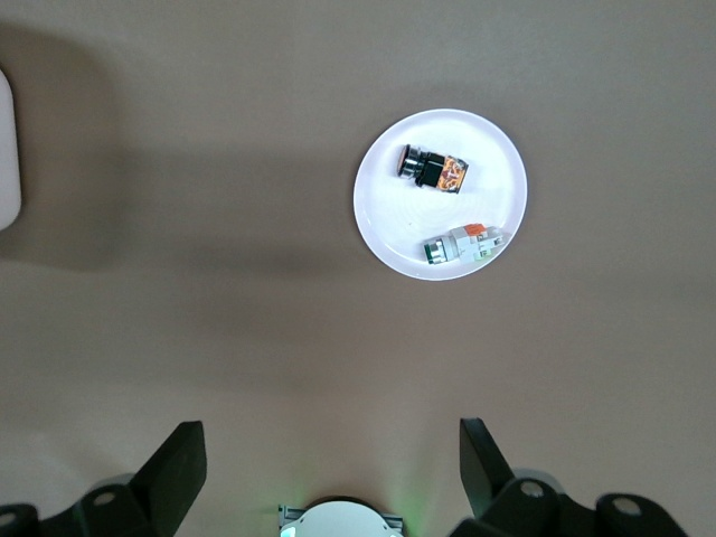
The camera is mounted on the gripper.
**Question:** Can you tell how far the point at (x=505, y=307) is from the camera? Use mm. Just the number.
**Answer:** 504

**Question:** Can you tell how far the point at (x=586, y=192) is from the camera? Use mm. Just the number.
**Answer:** 455

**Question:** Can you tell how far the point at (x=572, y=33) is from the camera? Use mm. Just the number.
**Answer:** 405

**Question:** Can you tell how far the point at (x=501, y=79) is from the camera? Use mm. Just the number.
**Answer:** 422

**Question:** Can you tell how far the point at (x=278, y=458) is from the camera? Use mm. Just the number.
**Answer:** 599

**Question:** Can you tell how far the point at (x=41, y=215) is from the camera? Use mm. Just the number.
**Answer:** 491

